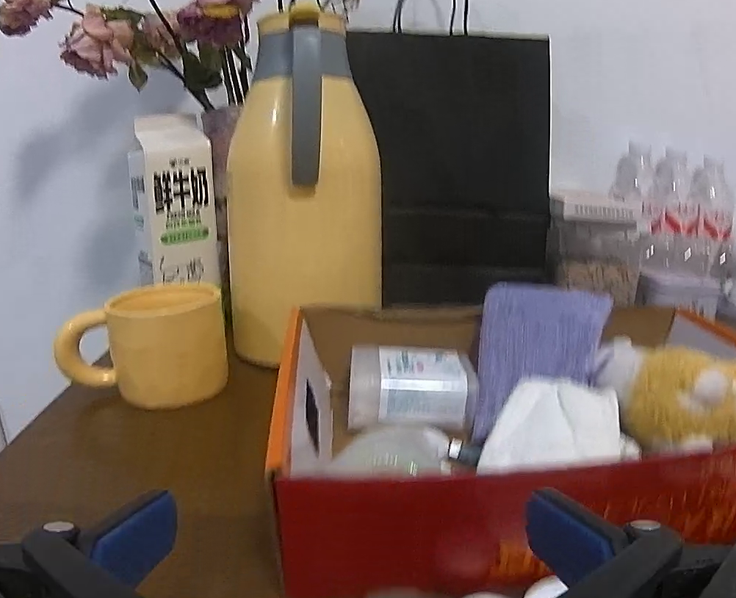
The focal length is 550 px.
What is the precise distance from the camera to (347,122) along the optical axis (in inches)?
17.48

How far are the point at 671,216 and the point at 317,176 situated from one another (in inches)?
19.54

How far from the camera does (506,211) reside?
0.58m

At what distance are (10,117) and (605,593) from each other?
0.86m

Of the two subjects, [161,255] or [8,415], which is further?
[8,415]

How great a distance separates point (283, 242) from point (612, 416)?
0.944 ft

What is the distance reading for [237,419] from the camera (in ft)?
1.24

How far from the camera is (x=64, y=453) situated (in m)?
0.32

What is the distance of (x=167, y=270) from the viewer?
1.726 ft

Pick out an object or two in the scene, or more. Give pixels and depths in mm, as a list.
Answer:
- plush [697,392]: 226 mm
- box [429,535]: 193 mm
- desk [223,455]: 331 mm

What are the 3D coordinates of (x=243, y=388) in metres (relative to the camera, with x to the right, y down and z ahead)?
(-0.100, 0.072, 0.430)

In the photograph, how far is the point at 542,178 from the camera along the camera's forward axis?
56.6 cm

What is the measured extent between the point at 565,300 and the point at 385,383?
0.14 meters

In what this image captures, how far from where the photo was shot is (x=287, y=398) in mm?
248

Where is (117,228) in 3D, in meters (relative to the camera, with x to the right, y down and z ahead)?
(-0.341, -0.103, 0.694)

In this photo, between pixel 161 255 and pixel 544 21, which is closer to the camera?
pixel 161 255

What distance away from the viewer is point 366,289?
1.585 ft

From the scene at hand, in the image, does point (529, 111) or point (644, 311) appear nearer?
point (644, 311)
